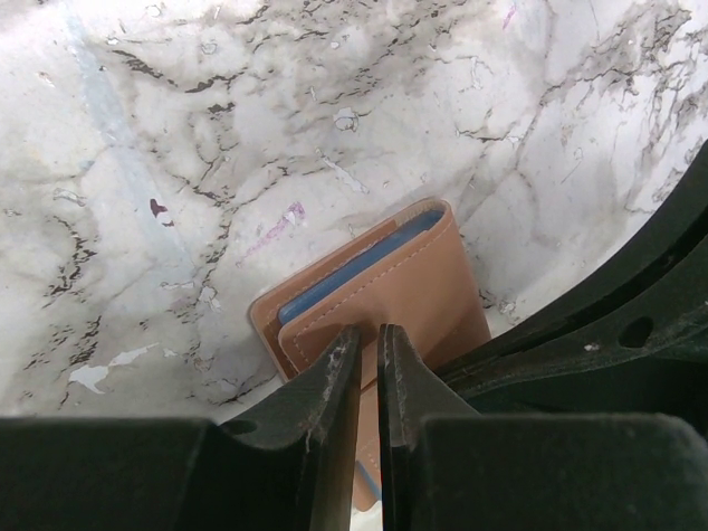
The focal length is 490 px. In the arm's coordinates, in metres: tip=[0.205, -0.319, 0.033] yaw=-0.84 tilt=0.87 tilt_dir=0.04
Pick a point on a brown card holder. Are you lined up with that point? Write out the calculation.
Brown card holder: pixel (411, 285)
Where the gripper would land if lowered vertically: (336, 317)
Offset right in the image ≈ 0.018 m
Offset up in the image ≈ 0.012 m
Image right, in the arm's axes = (cos(yaw), sin(yaw)) = (cos(-0.84), sin(-0.84)) = (0.667, -0.745)
Image up, in the arm's axes = (-sin(yaw), cos(yaw)) = (0.745, 0.667)
Move = offset right × image right + offset up × image up = 0.018 × (0.667, -0.745) + 0.012 × (0.745, 0.667) = (0.021, -0.005) m
New position = tip + move = (0.205, -0.319) + (0.021, -0.005) = (0.226, -0.324) m
Distance to move = √(0.021² + (-0.005)²) = 0.022 m
Lined up (within 0.02 m)? 0.022 ≥ 0.02, so no
